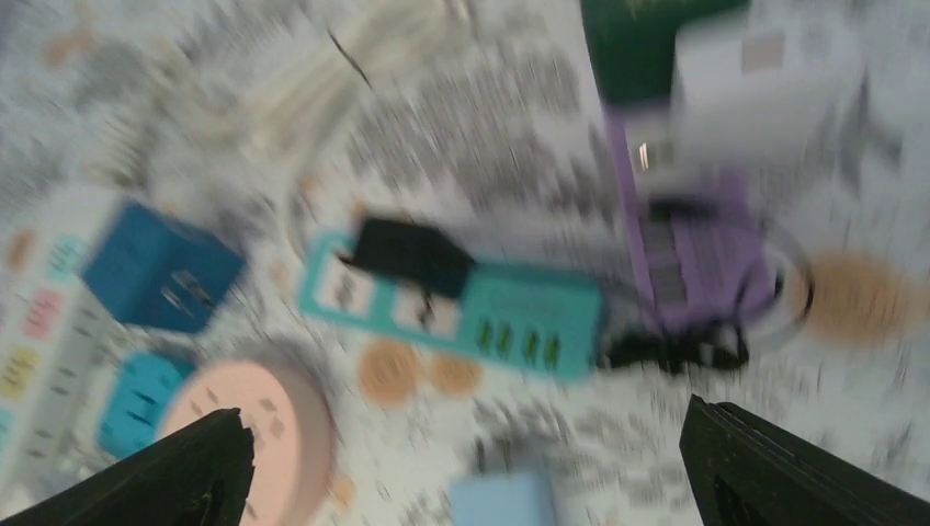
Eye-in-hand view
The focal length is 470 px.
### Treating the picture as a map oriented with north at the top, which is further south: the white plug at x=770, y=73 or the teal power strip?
the teal power strip

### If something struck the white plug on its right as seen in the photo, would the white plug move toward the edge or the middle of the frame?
the middle

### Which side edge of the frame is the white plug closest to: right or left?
right

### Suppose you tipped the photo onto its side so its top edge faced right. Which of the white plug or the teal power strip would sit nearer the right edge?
the white plug

